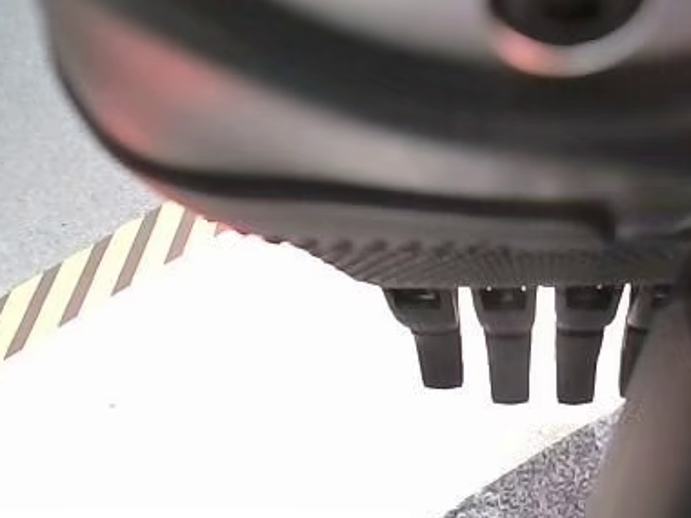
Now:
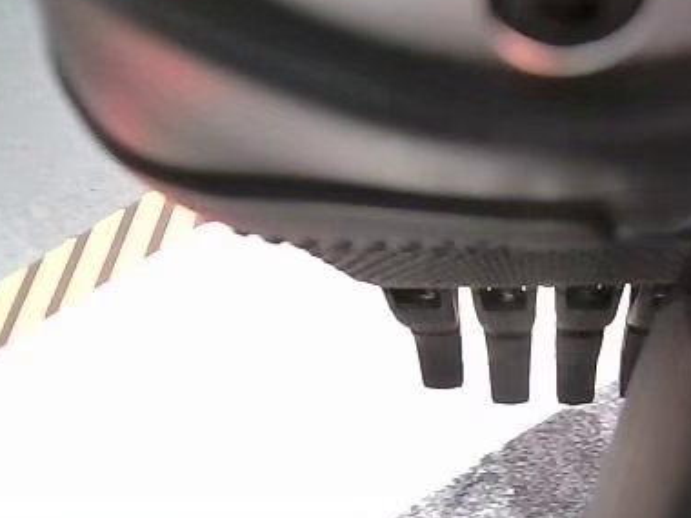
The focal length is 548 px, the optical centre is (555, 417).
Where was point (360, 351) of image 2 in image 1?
[335, 389]
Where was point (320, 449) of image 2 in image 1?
[291, 493]
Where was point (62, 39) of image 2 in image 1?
on the gripper
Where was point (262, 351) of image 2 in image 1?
[231, 390]
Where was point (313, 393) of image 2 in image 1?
[284, 433]
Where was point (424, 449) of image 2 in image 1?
[401, 492]
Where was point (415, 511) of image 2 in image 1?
out of view
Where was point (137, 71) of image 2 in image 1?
on the gripper
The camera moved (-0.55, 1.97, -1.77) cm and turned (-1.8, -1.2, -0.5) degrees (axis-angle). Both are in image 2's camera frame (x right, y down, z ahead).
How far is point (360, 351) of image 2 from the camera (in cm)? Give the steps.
Match in image 1: (335, 389)
Lens distortion: small
Without the rotation = (335, 389) rotated by (1.8, 1.2, 0.5) degrees = (348, 370)
Disparity in y = 370 - 351 = 19 px
Pixels from centre = 370 - 417 = -47 px
Depth = (focal length × move down - pixels from centre × move ahead) / disparity = (548 × 1.97 - (-47) × (-1.77)) / 19 = (1079.56 - 83.19) / 19 = 996.37 / 19 = 52.4 cm
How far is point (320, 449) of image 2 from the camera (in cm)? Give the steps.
Match in image 1: (291, 493)
Lens distortion: small
Without the rotation = (291, 493) rotated by (1.8, 1.2, 0.5) degrees = (305, 473)
Disparity in y = 473 - 449 = 24 px
Pixels from centre = 473 - 417 = 56 px
Depth = (focal length × move down - pixels from centre × move ahead) / disparity = (548 × 1.97 - 56 × (-1.77)) / 24 = (1079.56 - (-99.12)) / 24 = 1178.68 / 24 = 49.1 cm
